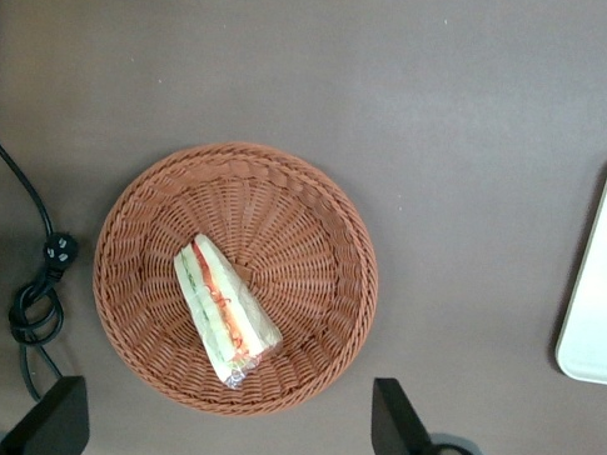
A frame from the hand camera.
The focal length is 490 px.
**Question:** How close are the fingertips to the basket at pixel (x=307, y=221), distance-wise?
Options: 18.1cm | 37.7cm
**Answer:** 37.7cm

